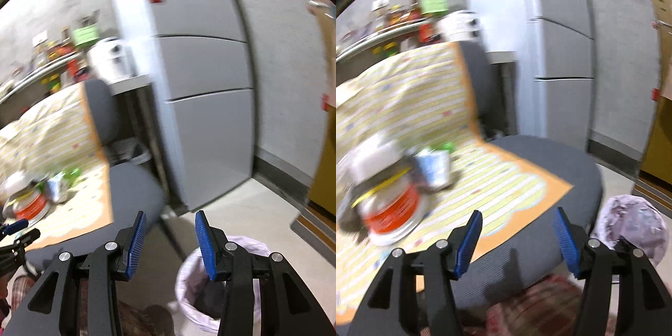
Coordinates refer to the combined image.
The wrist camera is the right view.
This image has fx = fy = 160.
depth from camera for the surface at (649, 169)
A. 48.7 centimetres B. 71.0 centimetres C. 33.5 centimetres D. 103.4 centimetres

B

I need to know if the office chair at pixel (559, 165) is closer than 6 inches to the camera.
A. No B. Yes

A

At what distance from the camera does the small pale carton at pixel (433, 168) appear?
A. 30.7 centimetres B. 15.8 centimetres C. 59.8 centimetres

A

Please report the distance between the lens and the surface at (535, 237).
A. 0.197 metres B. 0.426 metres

A

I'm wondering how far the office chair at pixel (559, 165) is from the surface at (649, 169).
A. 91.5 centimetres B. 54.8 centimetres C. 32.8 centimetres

A

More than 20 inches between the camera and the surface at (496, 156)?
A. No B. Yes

A

